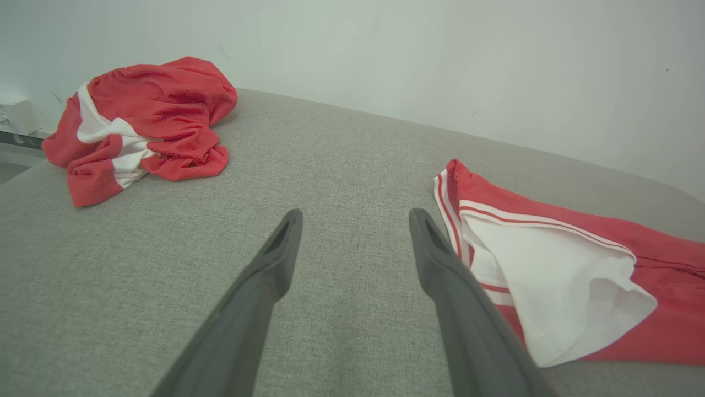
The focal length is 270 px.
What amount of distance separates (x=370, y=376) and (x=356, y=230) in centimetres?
10.7

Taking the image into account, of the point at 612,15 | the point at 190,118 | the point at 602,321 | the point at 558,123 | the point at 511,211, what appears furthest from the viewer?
the point at 558,123

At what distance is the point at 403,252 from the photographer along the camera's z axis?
8.62 inches

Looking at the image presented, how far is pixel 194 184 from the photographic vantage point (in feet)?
0.770

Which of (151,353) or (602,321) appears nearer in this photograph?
(151,353)

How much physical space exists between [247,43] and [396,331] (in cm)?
62.5

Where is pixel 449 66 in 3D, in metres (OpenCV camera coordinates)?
(0.209, -0.304, 0.564)

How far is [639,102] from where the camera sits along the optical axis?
0.578 m

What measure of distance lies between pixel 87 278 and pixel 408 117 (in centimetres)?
61.6

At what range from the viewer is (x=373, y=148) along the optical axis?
334 millimetres

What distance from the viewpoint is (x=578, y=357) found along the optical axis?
17.2 centimetres

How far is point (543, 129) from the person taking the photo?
0.630 m

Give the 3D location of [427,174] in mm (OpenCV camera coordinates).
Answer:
(86, -40, 306)

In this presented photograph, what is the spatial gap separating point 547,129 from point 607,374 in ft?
2.022

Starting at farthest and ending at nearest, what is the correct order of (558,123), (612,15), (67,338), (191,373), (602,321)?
(558,123), (612,15), (602,321), (67,338), (191,373)

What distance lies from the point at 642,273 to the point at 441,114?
497 millimetres

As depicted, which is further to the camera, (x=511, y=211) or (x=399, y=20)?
(x=399, y=20)

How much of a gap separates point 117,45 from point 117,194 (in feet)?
1.915

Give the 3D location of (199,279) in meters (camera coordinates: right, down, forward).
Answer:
(-0.104, 0.048, 0.179)

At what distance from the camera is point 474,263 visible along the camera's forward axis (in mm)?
201

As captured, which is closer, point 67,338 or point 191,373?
point 191,373

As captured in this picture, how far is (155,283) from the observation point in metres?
0.173

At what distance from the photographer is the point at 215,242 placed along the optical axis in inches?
7.80
